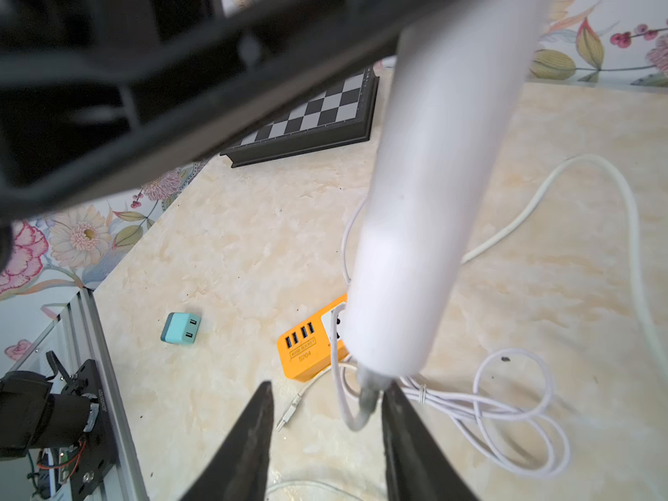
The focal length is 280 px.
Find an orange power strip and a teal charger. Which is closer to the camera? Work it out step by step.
Orange power strip: pixel (304, 345), depth ≈ 31.5 cm
Teal charger: pixel (181, 326), depth ≈ 42.0 cm
Comparison: 31.5 < 42.0
Answer: orange power strip
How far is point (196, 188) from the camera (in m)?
0.639
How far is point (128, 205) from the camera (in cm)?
64.8
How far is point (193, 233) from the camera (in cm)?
56.3
